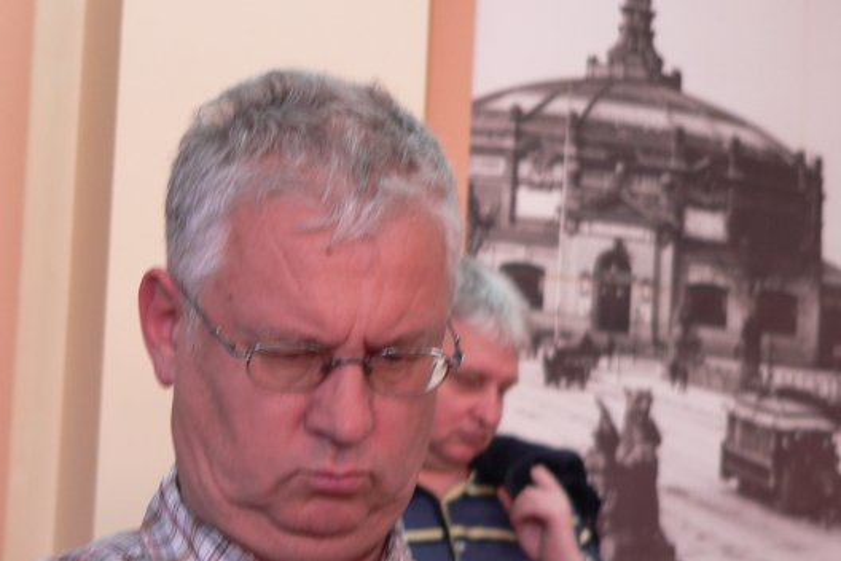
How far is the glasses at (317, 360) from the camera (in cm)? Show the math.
Edge pixels: (203, 322), (464, 357)
Physical span ~ 15.7 cm
Span in the image = sqrt((464 - 203)**2 + (357 - 322)**2) = 263 px
Focal length ~ 3490 px
Distance = focal length * physical span / span in the image = 3490 * 15.7 / 263 = 208.3 cm
